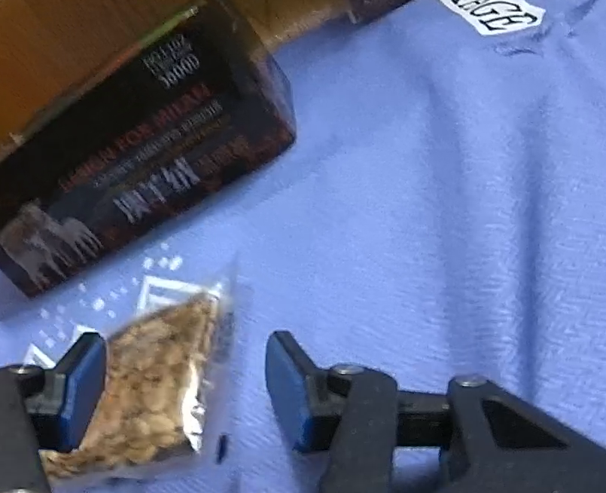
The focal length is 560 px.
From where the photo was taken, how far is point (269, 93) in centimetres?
27.9

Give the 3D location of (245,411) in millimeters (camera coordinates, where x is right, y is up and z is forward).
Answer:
(-16, -50, 164)

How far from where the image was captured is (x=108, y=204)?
0.957ft

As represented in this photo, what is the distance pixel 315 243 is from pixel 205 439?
8.0 cm

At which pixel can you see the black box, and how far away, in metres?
(138, 179), 0.285 metres

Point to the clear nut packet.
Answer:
[156,391]

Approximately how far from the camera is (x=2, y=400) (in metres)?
0.077

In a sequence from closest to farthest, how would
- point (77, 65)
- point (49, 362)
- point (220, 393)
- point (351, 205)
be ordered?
point (220, 393)
point (351, 205)
point (49, 362)
point (77, 65)

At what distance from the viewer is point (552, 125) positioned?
0.548ft

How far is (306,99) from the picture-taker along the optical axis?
0.321 metres

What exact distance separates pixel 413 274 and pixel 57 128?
201mm

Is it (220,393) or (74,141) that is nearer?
(220,393)

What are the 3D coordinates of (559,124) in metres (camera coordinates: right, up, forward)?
(0.085, 0.037, 0.165)

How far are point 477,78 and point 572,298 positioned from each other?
103 mm

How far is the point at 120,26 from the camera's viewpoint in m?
0.457

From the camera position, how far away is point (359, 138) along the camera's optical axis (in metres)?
0.238

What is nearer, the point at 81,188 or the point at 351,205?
the point at 351,205

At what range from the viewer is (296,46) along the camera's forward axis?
1.391 ft

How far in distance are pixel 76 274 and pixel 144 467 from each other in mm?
185
